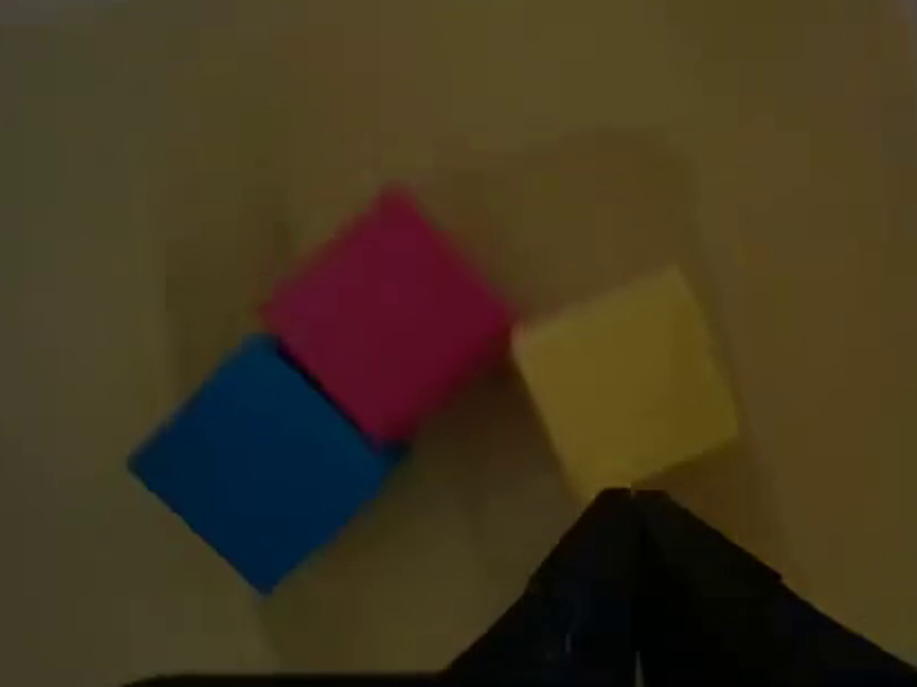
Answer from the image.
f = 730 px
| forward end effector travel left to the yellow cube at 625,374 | 0.015 metres |
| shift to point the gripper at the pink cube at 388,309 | left 0.039 metres; up 0.027 metres |
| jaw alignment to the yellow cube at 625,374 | left 0.001 metres; up 0.017 metres |
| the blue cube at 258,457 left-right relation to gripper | left |
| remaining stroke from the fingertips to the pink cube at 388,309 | 0.019 metres |
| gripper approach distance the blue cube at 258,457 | 0.009 metres |
